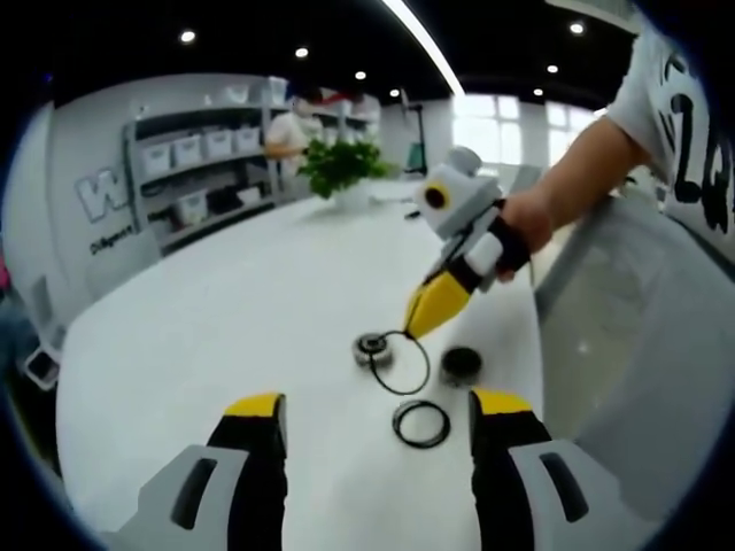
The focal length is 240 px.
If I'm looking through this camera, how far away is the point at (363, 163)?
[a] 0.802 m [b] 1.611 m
[a]

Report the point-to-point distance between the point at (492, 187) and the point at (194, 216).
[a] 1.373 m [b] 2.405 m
[b]

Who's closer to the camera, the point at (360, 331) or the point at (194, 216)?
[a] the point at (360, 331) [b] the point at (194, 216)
[a]

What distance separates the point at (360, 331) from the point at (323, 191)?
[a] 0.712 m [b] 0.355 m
[a]

